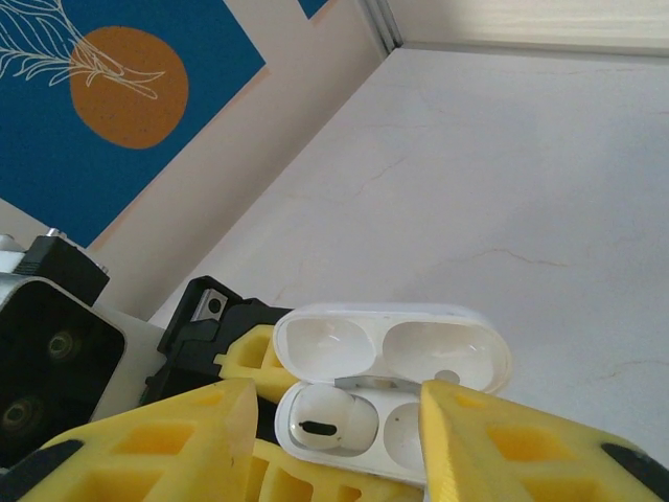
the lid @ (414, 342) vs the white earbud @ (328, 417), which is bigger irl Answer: Comparing the lid @ (414, 342) with the white earbud @ (328, 417) by longest dimension, the larger is the lid.
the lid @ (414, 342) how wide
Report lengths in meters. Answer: The real width of the lid @ (414, 342) is roughly 0.017 m.
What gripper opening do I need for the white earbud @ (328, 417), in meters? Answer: The real width of the white earbud @ (328, 417) is roughly 0.013 m.
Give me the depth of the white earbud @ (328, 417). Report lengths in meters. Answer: Measured from the camera, the white earbud @ (328, 417) is 0.097 m away.
